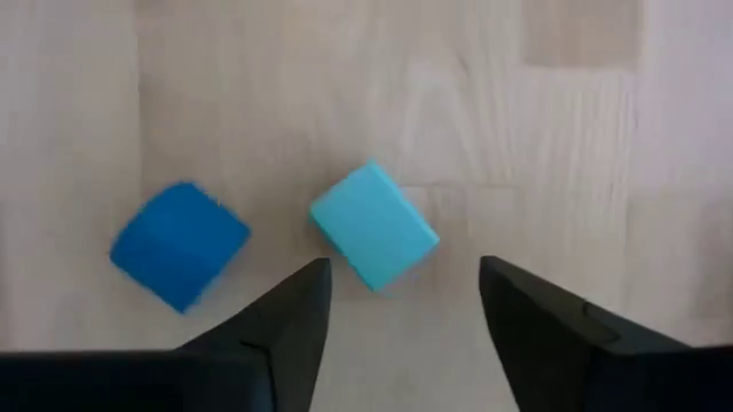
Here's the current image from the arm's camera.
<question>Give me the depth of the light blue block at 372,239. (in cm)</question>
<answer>12.6 cm</answer>
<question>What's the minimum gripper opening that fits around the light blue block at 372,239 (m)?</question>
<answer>0.038 m</answer>
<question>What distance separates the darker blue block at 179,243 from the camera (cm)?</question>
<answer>11.8 cm</answer>
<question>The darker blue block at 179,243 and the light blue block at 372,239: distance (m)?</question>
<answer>0.062 m</answer>
